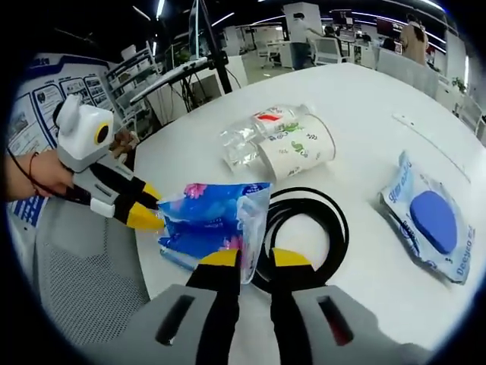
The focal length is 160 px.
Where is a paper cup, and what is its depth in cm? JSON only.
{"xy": [304, 144], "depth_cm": 16.9}
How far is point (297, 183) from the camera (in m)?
0.20
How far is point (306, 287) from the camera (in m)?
0.06
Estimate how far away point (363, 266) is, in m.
0.11
